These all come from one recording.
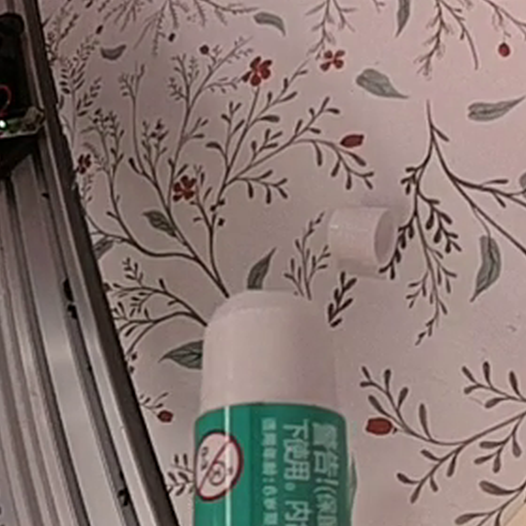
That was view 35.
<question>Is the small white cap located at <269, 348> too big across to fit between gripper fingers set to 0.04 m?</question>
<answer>No.</answer>
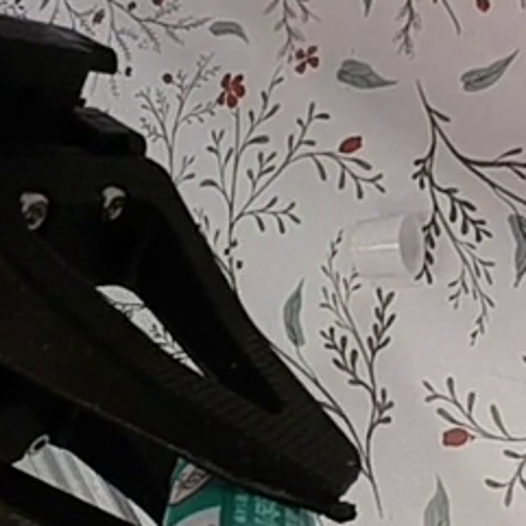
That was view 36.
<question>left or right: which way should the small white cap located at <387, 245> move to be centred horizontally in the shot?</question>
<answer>Left.</answer>
